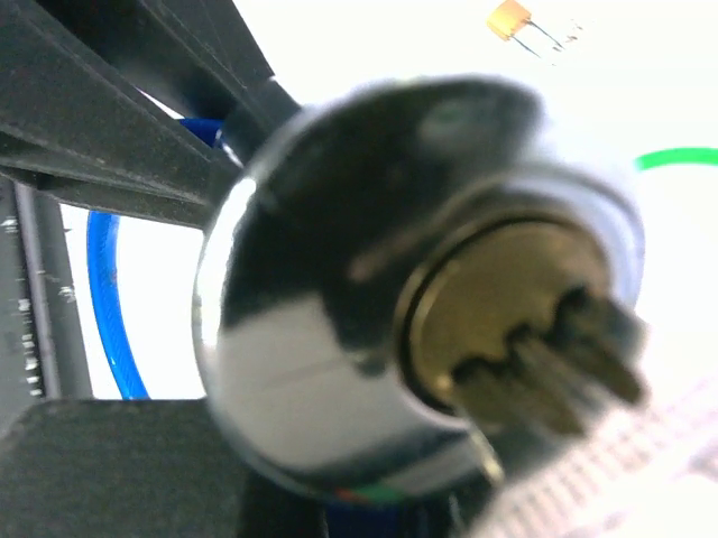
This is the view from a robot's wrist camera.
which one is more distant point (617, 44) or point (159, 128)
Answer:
point (617, 44)
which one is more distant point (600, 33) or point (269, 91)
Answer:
point (600, 33)
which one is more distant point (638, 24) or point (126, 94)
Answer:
point (638, 24)
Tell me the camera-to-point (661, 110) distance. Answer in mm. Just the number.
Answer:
331
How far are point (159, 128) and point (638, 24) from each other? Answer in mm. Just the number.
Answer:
421
